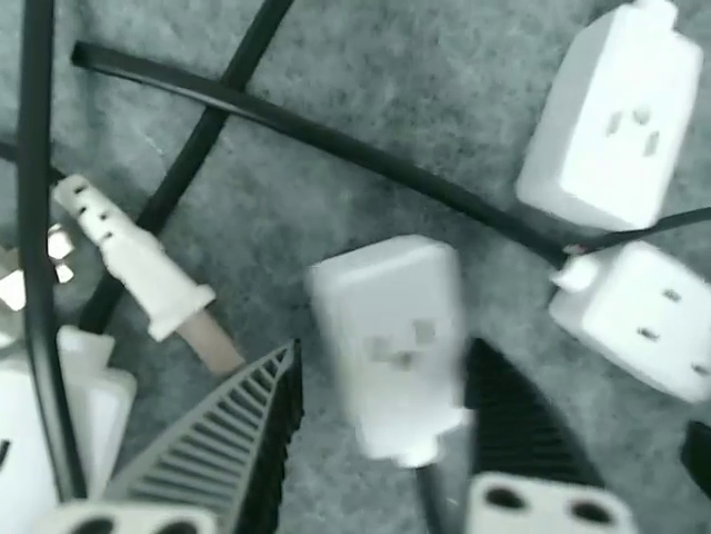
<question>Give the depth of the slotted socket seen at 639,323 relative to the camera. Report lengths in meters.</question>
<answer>Estimated at 0.135 meters.</answer>
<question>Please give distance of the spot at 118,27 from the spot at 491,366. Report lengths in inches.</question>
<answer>About 4.4 inches.</answer>
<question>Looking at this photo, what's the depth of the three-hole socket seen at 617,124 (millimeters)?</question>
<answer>120 millimeters or so.</answer>
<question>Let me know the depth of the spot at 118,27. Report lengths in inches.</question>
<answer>Maybe 4.3 inches.</answer>
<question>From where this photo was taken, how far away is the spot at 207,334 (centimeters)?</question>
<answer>The spot at 207,334 sits about 11.3 centimeters away.</answer>
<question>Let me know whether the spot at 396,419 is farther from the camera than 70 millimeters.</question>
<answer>yes</answer>
